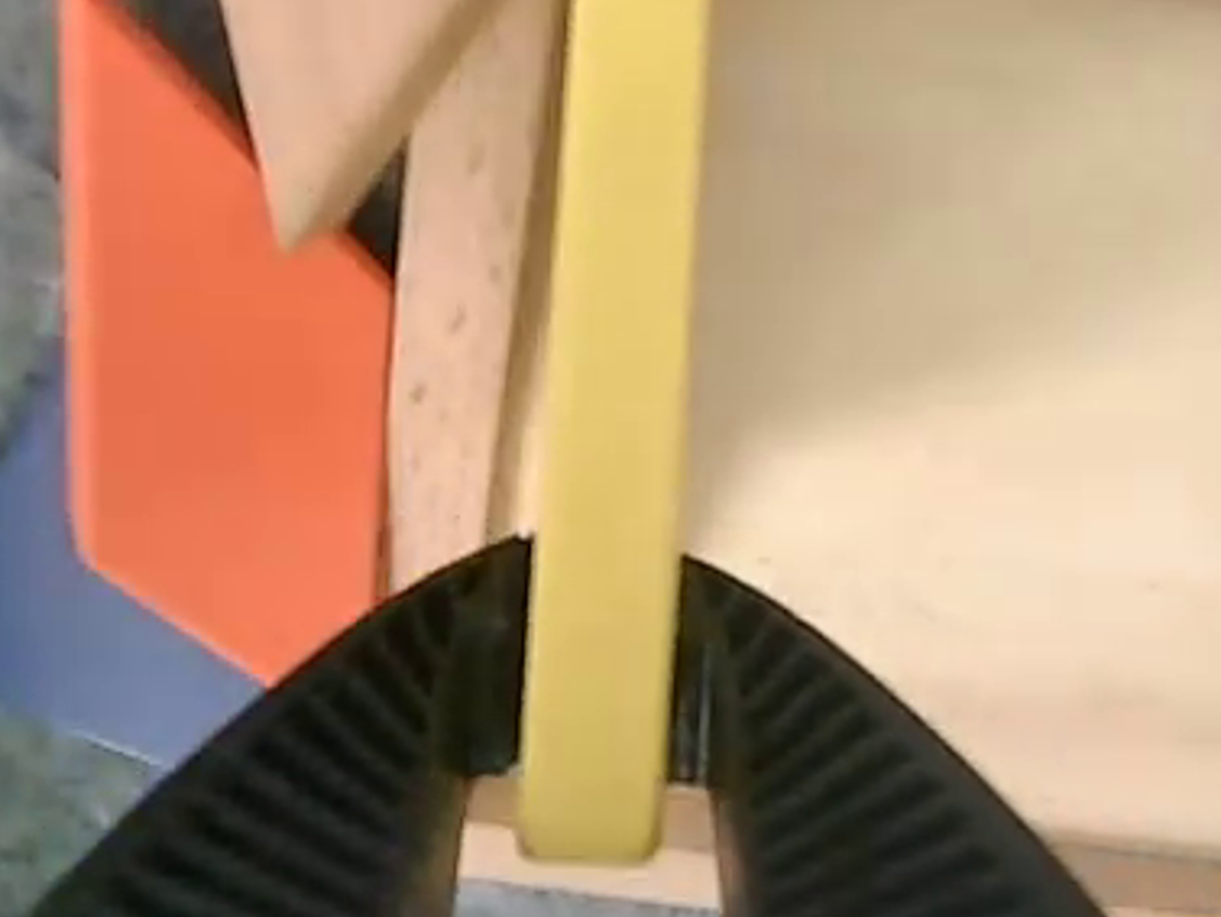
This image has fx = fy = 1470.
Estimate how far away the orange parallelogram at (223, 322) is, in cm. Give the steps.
Real size ≈ 2.6 cm
Edges: (69, 326), (390, 318)
Size in the image = √((390 − 69)² + (326 − 318)²) = 321 px
Distance = focal length × real size / size in the image = 1470 × 2.6 / 321 = 11.9 cm
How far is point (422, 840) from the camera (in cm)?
9.5
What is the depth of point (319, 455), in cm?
13.2
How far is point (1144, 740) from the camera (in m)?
0.16
